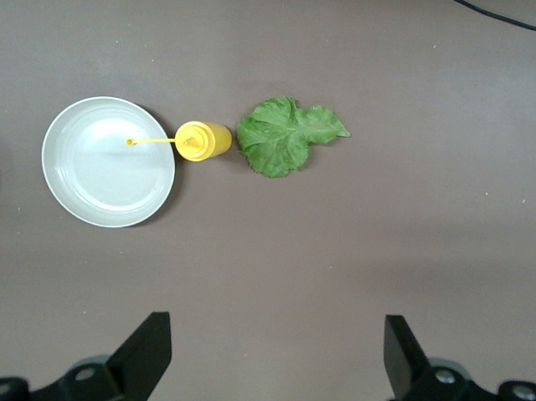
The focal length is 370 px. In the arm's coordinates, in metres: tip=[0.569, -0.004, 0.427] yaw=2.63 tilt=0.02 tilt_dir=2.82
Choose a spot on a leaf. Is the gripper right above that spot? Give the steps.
Leaf: pixel (276, 134)
Going straight down, the gripper lands at: (290, 197)
Error right in the picture ≈ -0.020 m
Error up in the picture ≈ 0.100 m
Picture right, in the arm's axes = (cos(yaw), sin(yaw)) = (cos(2.63), sin(2.63)) = (-0.872, 0.490)
Picture up, in the arm's axes = (-sin(yaw), cos(yaw)) = (-0.490, -0.872)
Move = error right × picture right + error up × picture up = -0.020 × (-0.872, 0.490) + 0.100 × (-0.490, -0.872) = (-0.032, -0.097) m
Goal = tip + move = (0.569, -0.004) + (-0.032, -0.097) = (0.537, -0.101) m
Distance to move = √((-0.032)² + (-0.097)²) = 0.102 m
Lined up (within 0.02 m)? 0.102 ≥ 0.02, so no
